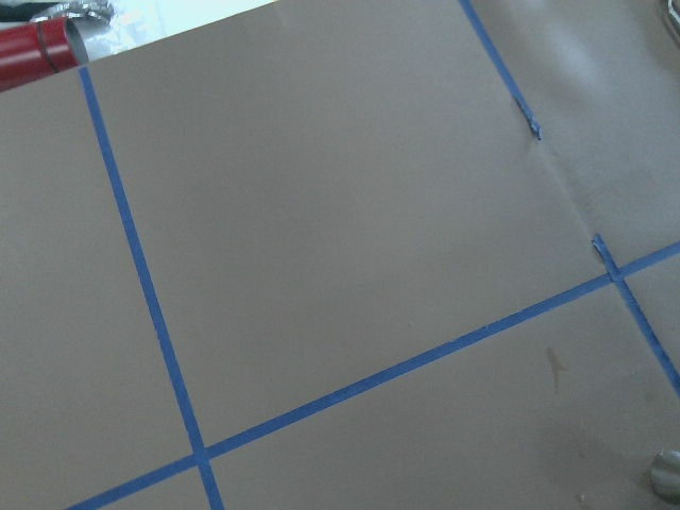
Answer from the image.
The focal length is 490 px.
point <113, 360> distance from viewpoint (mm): 431
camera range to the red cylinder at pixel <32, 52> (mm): 511
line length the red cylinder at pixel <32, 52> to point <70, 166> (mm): 142
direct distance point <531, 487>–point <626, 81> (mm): 412
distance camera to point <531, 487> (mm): 407
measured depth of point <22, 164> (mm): 479
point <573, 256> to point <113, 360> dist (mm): 426
